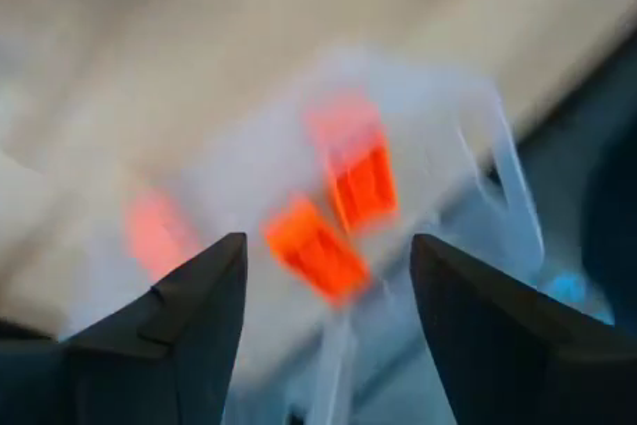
The true width of the red-orange block at pixel [345, 124] is 39 mm.
In this image, the depth of the red-orange block at pixel [345, 124] is roughly 244 mm.
